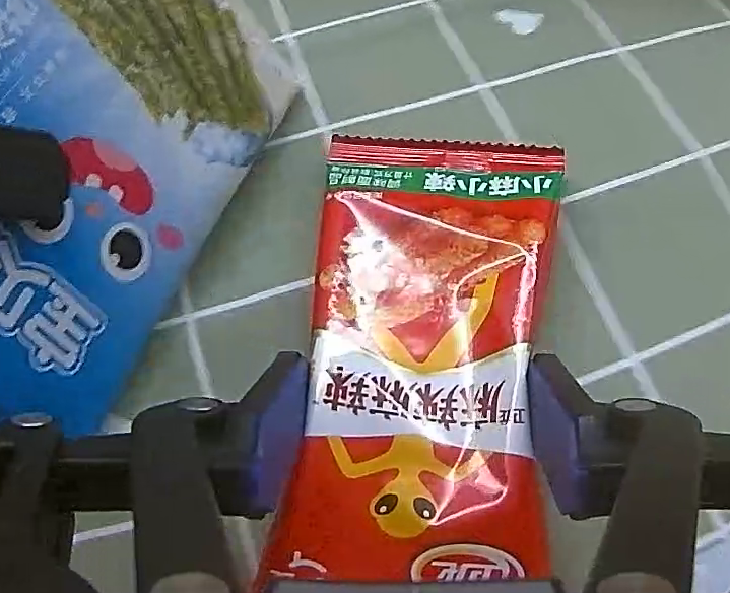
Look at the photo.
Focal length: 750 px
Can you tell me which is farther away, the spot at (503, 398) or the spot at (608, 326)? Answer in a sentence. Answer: Of the spot at (503, 398) and the spot at (608, 326), the more remote from the camera is the spot at (608, 326).
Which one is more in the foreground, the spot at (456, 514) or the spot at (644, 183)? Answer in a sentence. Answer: When the spot at (456, 514) and the spot at (644, 183) are compared by distance to the camera, the closer is the spot at (456, 514).
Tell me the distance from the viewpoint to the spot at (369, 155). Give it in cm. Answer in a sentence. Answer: The camera is separated from the spot at (369, 155) by 17.7 centimeters.
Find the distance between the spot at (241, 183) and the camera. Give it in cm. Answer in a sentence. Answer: The camera is separated from the spot at (241, 183) by 21.4 centimeters.
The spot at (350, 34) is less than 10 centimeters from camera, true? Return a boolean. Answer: False
